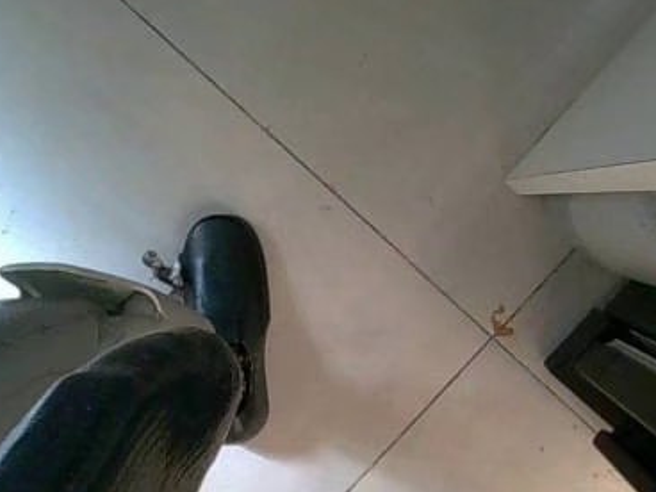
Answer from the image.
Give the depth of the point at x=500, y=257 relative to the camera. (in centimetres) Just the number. 63.2
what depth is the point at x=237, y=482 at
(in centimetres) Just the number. 65.9
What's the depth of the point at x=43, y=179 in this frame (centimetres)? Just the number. 62.5
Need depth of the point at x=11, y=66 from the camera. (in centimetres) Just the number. 61.6
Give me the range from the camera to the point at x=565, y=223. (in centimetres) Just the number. 62.7
